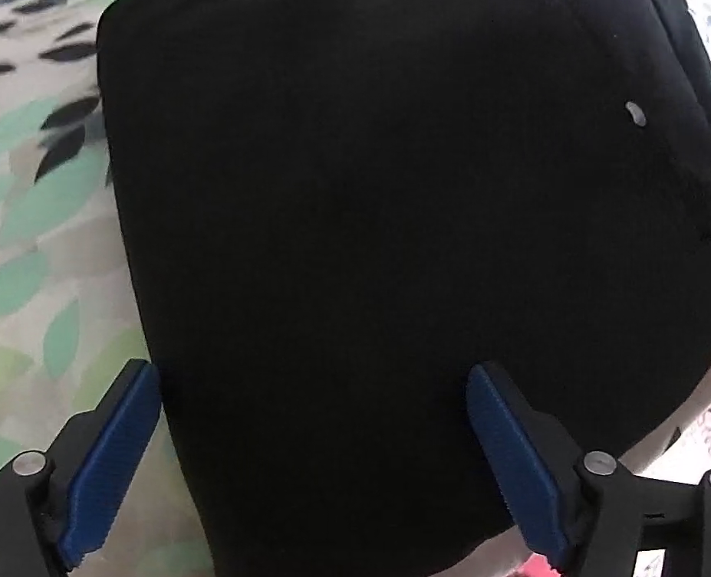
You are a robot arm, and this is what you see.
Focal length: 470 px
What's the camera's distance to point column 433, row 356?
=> Around 12.8 cm.
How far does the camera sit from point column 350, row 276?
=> About 13.3 cm.
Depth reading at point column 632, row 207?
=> 15.2 cm.
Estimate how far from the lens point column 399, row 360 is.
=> About 12.7 cm.
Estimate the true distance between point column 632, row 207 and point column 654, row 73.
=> Roughly 8.2 cm.
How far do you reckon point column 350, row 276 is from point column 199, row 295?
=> About 4.3 cm, straight-line.
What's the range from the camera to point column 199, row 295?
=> Roughly 12.9 cm from the viewpoint.
